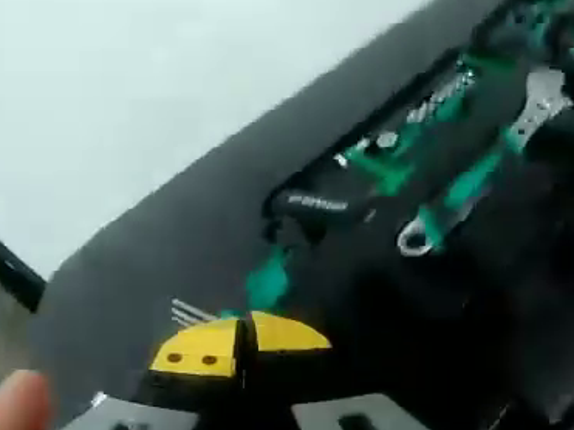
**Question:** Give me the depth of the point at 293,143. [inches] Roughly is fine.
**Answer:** 15

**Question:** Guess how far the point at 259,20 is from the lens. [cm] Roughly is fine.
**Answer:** 46

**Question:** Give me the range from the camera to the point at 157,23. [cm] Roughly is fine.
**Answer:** 39

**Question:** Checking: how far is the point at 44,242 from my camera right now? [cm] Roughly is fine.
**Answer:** 46

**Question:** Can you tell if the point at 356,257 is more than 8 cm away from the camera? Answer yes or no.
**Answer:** Yes

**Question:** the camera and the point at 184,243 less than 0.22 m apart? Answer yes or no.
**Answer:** No

